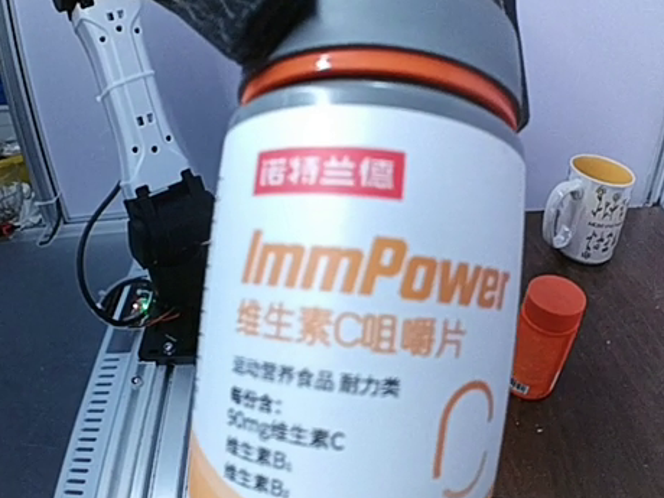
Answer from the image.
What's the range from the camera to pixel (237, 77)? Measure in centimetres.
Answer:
About 61.4 centimetres
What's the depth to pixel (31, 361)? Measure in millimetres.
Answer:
About 452 millimetres
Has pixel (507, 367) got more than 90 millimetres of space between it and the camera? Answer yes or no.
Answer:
No
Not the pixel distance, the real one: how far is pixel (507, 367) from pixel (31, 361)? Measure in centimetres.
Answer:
About 53.1 centimetres
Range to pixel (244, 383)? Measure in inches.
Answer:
About 2.4 inches
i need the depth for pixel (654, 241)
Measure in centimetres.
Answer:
About 62.2 centimetres
